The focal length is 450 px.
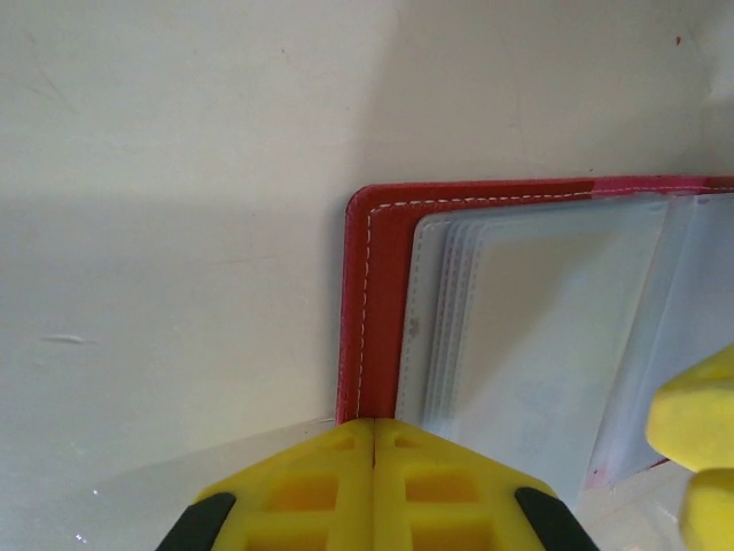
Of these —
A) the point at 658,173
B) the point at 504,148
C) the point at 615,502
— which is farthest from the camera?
the point at 615,502

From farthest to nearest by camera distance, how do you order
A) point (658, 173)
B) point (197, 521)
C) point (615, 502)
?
point (615, 502)
point (658, 173)
point (197, 521)

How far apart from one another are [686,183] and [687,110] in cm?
1.8

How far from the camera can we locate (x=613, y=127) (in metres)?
0.099

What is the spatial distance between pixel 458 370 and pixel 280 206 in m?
0.050

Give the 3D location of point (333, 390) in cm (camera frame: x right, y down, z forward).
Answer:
(-0.7, 2.4, 9.2)

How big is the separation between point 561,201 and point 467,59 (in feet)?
0.124

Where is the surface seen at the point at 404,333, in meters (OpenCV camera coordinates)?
(0.007, 0.011, 0.087)

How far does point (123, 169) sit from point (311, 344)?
43mm

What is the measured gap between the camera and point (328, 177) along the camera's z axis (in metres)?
0.074

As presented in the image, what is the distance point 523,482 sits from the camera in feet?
0.214

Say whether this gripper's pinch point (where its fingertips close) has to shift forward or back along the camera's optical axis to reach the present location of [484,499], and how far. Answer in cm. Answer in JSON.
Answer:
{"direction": "back", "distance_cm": 3.1}

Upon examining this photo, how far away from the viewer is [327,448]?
0.254ft

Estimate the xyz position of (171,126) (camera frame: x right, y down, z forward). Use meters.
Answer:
(-0.027, -0.020, 0.062)

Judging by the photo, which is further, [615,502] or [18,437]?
[615,502]

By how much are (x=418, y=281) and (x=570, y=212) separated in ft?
0.120

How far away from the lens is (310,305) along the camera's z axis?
0.268 feet

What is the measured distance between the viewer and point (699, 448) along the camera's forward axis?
0.319 ft

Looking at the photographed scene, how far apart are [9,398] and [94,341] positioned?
1.4cm

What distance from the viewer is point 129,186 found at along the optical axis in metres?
0.062

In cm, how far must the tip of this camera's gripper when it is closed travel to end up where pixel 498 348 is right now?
3.3

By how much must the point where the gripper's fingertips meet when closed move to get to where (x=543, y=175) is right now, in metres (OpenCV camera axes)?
(0.036, -0.056, 0.001)

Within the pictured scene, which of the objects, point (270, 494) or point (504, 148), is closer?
point (270, 494)

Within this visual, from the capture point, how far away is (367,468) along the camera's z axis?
70 millimetres

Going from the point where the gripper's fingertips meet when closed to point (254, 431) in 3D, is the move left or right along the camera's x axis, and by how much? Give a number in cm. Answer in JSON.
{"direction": "left", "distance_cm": 2.4}

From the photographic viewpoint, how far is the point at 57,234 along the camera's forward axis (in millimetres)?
60

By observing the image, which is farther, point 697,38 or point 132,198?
point 697,38
